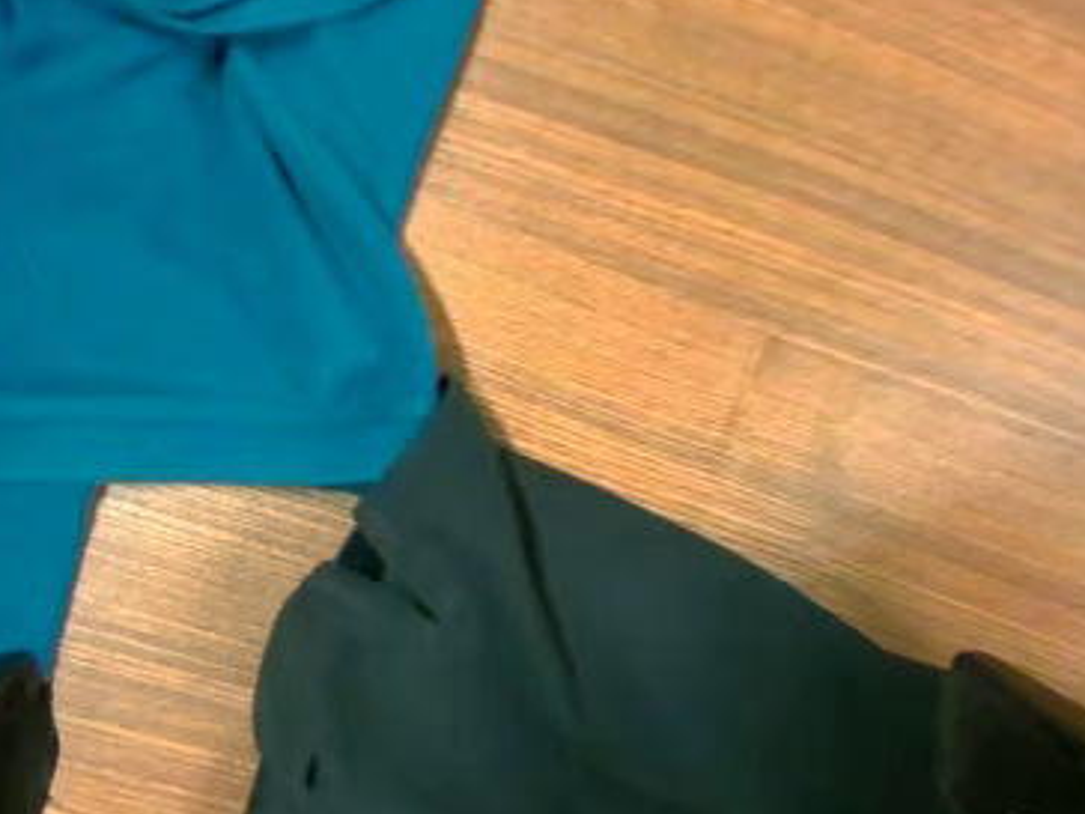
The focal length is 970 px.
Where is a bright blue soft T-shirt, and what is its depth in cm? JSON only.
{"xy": [1, 73], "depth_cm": 28.1}
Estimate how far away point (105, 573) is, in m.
0.299
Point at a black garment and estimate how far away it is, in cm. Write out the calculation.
Position in the image: (570, 711)
Endpoints: (272, 639), (865, 639)
Apparent size = 865 - 272 = 593 px
Real size ~ 19.8 cm
Distance from the camera = focal length * real size / apparent size = 970 * 19.8 / 593 = 32.4 cm
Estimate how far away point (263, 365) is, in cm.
29.5
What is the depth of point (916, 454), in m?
0.336
